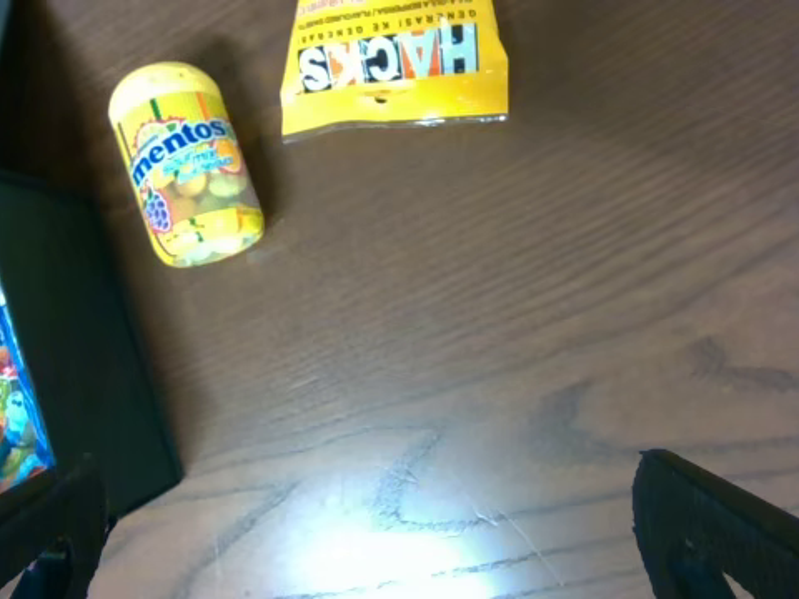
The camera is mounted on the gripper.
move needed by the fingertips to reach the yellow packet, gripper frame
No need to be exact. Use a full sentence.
The displacement from the fingertips to the yellow packet in the end-effector frame is 16 mm to the right, 67 mm up and 213 mm forward.
